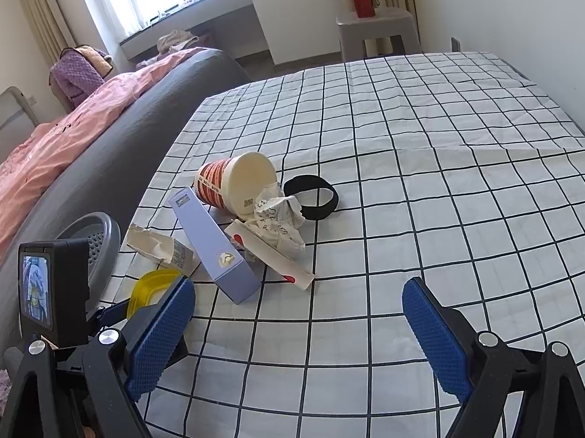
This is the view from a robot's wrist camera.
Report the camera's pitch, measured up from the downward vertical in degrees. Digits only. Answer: 44
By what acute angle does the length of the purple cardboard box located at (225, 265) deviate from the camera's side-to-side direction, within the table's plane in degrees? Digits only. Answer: 53
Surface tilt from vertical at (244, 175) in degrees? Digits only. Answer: 16
